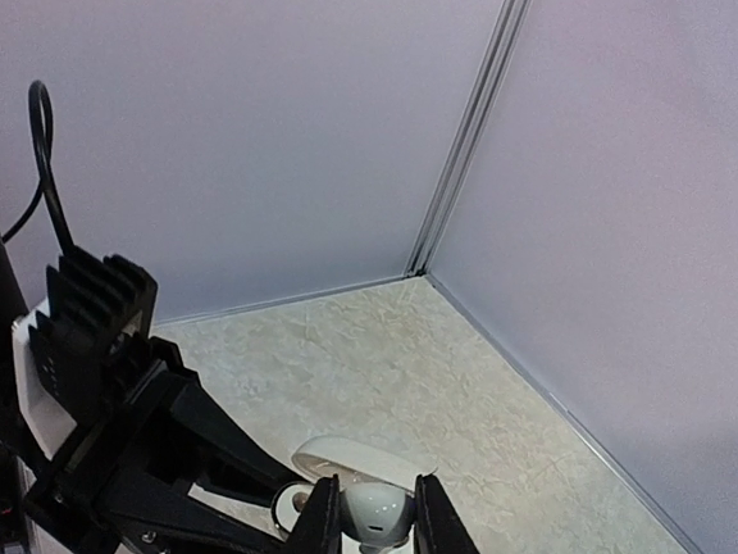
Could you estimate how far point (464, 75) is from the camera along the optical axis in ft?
2.17

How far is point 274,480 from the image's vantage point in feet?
0.50

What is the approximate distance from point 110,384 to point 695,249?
0.61m

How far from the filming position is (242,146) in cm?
52.9

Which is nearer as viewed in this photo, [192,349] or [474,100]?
[192,349]

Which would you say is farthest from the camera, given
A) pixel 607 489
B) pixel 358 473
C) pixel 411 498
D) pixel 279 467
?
pixel 607 489

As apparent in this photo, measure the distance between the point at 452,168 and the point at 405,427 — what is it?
0.46 m

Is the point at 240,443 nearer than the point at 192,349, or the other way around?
the point at 240,443

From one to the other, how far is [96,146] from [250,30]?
221 mm

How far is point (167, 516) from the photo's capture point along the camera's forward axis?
0.12 metres

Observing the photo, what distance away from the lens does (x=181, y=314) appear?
62.9cm

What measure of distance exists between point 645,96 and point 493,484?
553mm

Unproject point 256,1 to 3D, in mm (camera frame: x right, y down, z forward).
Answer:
(-127, -310, 416)

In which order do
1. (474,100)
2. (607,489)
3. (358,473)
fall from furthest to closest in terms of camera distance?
(474,100)
(607,489)
(358,473)

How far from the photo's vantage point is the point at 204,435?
0.497 ft

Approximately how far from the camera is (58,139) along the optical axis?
37.9 centimetres

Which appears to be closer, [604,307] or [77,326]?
[77,326]

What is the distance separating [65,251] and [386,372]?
0.55m

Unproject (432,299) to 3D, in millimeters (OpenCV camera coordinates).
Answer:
(116, 41, 794)

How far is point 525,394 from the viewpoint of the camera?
2.130ft

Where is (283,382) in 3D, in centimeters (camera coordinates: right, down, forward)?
(-11.1, 13.8, 55.2)

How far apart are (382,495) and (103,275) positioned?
0.286 ft

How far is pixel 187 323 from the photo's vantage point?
0.58 metres
